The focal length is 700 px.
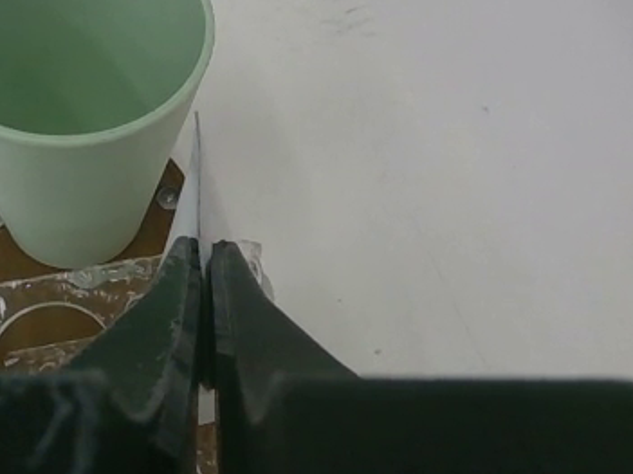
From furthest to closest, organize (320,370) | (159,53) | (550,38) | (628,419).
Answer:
(550,38)
(159,53)
(320,370)
(628,419)

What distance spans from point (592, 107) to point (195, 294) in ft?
1.298

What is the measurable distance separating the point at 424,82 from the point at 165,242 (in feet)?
0.655

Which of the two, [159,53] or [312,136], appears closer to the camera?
[159,53]

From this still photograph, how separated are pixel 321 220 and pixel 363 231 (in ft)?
0.073

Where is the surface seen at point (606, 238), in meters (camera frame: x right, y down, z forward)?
(0.156, 0.000, 0.408)

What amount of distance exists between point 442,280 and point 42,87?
0.708 feet

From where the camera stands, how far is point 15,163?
0.185 m

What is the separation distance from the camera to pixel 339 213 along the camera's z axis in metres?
0.368

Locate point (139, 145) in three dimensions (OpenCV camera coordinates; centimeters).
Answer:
(-5.0, -2.6, 19.2)

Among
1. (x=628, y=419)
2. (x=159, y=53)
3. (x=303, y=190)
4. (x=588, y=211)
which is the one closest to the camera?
(x=628, y=419)

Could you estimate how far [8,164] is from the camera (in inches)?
7.40

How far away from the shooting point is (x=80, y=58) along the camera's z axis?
258 millimetres

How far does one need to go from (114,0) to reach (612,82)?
0.344 meters

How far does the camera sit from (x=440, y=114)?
41.4 cm

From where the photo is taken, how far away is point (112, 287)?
0.211 m

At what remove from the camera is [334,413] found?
0.035 metres

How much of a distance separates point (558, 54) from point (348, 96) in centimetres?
15.1

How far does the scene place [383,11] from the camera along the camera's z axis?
437mm

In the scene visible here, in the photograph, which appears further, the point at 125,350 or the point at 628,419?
the point at 125,350

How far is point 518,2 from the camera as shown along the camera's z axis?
1.552ft

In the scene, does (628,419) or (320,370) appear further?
(320,370)

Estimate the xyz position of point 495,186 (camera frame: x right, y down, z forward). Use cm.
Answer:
(9.7, -2.9, 40.3)
